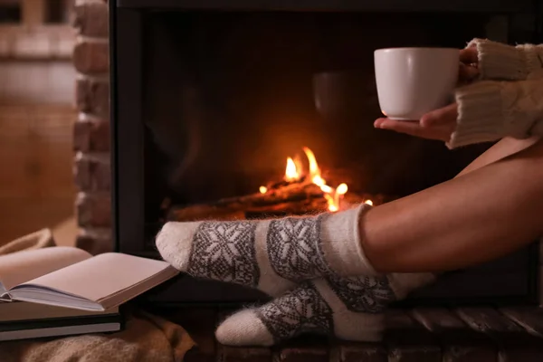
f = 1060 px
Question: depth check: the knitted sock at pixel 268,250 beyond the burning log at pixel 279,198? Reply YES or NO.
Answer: NO

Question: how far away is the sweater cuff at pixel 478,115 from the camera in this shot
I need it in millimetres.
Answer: Around 1251 mm.

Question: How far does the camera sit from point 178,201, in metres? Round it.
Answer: Roughly 1.67 m.

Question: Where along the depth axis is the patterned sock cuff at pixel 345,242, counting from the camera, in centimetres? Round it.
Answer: That's 131 cm.

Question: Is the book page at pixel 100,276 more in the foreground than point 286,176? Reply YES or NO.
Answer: YES

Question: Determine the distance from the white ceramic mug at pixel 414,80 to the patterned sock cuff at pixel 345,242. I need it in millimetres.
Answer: They're about 221 mm apart.

